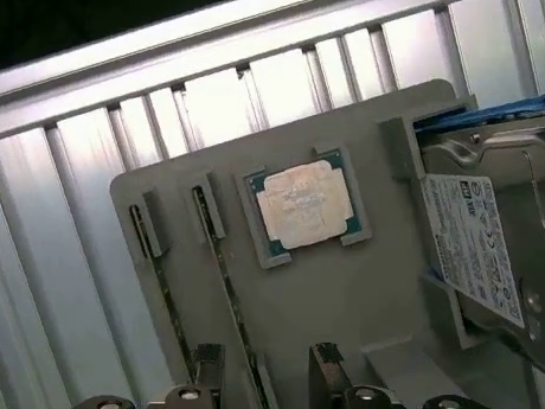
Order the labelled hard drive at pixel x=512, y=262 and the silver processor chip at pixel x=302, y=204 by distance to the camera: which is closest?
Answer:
the labelled hard drive
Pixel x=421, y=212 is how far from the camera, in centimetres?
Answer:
26.1 centimetres
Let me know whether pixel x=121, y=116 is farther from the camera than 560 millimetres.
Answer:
no
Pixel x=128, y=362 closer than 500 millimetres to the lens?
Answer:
yes
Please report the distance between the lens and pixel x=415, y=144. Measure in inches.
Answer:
9.2 inches
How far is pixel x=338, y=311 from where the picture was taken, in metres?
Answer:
0.272 metres
